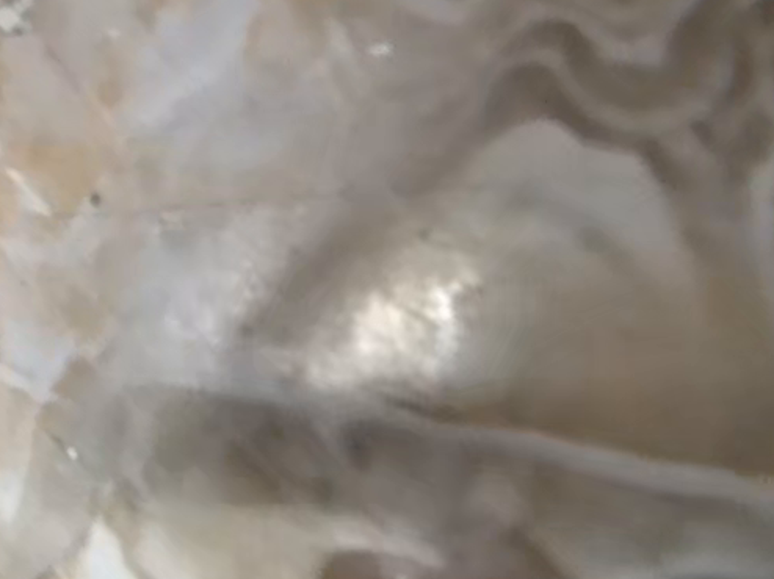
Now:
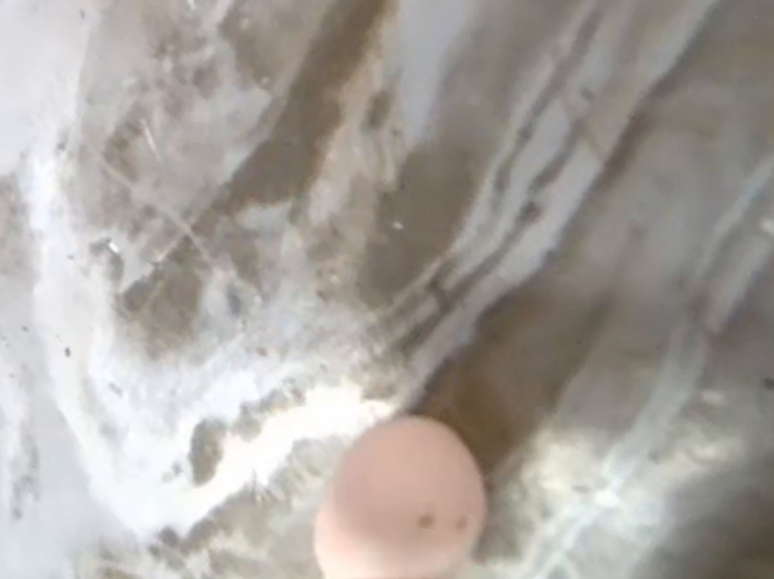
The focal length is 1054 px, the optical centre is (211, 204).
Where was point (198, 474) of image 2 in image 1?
out of view
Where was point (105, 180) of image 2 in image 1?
out of view
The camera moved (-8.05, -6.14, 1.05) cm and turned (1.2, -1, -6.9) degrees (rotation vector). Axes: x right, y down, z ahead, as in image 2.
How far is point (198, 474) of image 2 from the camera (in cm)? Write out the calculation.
In image 1: out of view, so can't triangulate
Depth ≈ 13.8 cm
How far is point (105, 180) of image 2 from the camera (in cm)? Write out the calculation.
In image 1: out of view, so can't triangulate
Depth ≈ 13.4 cm
